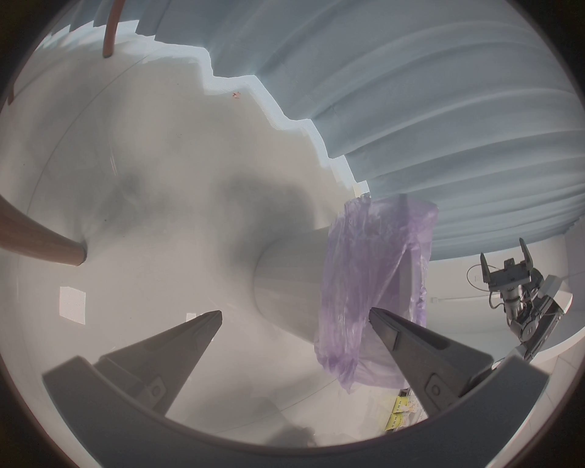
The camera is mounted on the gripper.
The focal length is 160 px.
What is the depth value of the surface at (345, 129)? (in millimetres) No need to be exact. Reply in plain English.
Its depth is about 409 mm.

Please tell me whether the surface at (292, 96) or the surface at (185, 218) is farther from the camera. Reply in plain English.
It would be the surface at (292, 96).

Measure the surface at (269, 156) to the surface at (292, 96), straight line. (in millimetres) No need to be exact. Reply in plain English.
The distance is about 176 mm.

